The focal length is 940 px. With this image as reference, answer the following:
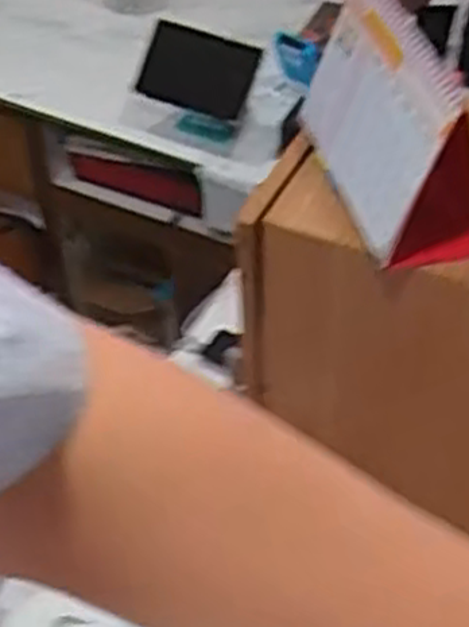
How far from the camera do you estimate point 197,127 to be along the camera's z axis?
7.438 feet

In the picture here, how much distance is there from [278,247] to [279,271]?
22 mm

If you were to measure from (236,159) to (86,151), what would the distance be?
1.116ft

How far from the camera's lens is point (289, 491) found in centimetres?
28.7

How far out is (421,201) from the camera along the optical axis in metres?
0.78

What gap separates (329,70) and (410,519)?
0.68 metres

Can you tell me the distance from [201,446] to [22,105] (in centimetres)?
198.6

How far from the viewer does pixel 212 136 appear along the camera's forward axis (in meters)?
2.24

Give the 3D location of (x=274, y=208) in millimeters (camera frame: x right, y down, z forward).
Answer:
(38, -96, 886)

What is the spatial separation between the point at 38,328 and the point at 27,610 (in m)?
0.80

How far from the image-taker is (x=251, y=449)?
0.28 m

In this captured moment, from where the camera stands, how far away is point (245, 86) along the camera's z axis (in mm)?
2261

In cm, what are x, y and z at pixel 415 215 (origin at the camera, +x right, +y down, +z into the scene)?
(15.1, -8.1, 78.6)

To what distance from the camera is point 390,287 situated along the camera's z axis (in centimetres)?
82.8

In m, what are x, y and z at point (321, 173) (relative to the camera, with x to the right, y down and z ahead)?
(0.084, -0.132, 0.912)

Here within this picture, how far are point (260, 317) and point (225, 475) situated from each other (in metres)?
0.61

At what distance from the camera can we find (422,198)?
777mm

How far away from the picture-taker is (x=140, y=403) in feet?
0.90
